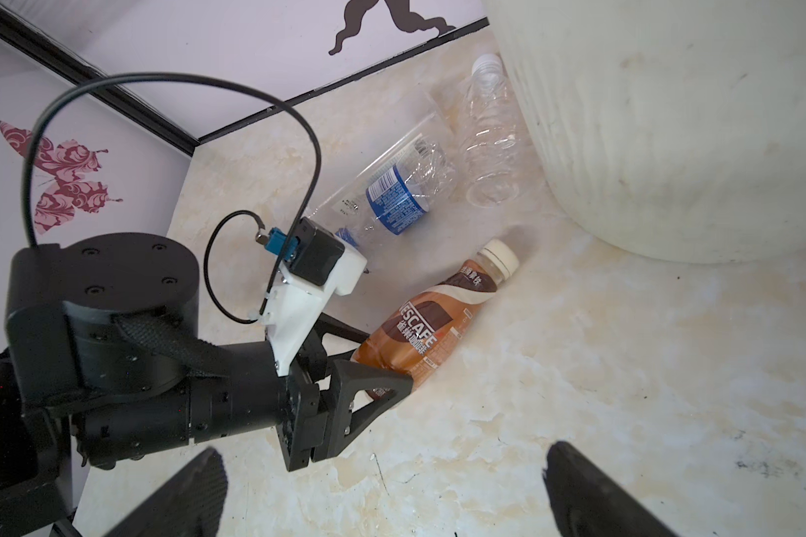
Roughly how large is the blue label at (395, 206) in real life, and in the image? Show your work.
Physical size ≈ 5.4 cm
Opposite edges: (378, 179), (408, 226)
Size in the image = sqrt((408 - 378)^2 + (226 - 179)^2) = 56 px
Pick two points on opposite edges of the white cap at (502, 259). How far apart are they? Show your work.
Physical size ≈ 3.3 cm
Opposite edges: (487, 243), (514, 271)
Size in the image = sqrt((514 - 487)^2 + (271 - 243)^2) = 39 px
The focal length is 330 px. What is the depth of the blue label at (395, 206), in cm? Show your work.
Depth = focal length * physical size / size in the image = 330 * 5.4 / 56 = 31.8 cm
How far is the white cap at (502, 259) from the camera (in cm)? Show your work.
Depth = focal length * physical size / size in the image = 330 * 3.3 / 39 = 27.9 cm
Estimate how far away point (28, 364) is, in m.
0.139
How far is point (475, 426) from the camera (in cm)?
27.8
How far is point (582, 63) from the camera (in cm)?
12.3
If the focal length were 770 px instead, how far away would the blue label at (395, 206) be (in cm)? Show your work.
Depth = focal length * physical size / size in the image = 770 * 5.4 / 56 = 74.2 cm
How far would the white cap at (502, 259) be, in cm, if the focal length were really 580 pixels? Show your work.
Depth = focal length * physical size / size in the image = 580 * 3.3 / 39 = 49.1 cm
